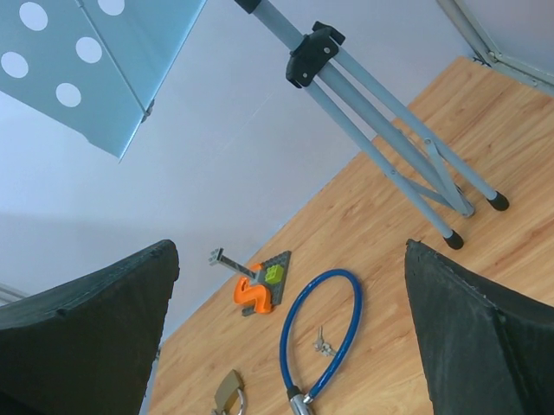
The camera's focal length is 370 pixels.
Prompt: Give me the depth of the surface at [108, 233]. A rough figure will do. Say it as you would aloud.
Response: Ninety-four centimetres.

Prompt: For the surface at [293, 239] and the surface at [215, 268], which is farther from the camera?
Response: The surface at [215, 268].

Prompt: Checking: how far is the surface at [405, 226] from my camera right now? A rough figure will do. Say it as you would aloud.
Response: Fifty-nine centimetres.

Prompt: Tell me how far into the scene the surface at [202, 22] sits, measured from the camera. A rough figure will do. Say it as you would aloud.
Response: Sixty-nine centimetres.

Prompt: How far do you reckon the surface at [293, 239] is from the surface at [108, 233]? A rough figure will do. Say it as you would aloud.
Response: Forty-six centimetres.

